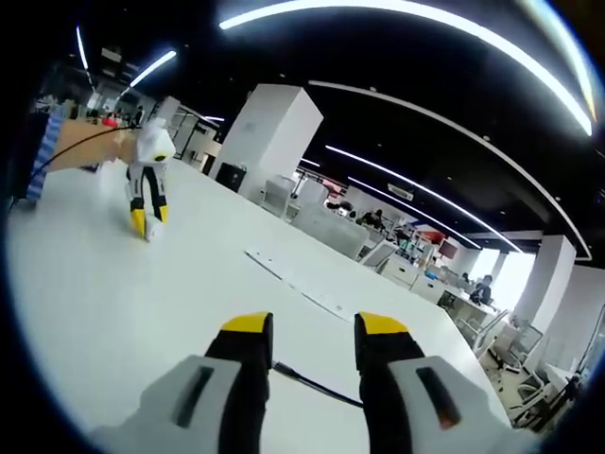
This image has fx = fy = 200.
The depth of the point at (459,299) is 192 centimetres.
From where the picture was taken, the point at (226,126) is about 331 centimetres away.
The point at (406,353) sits 6 centimetres from the camera.
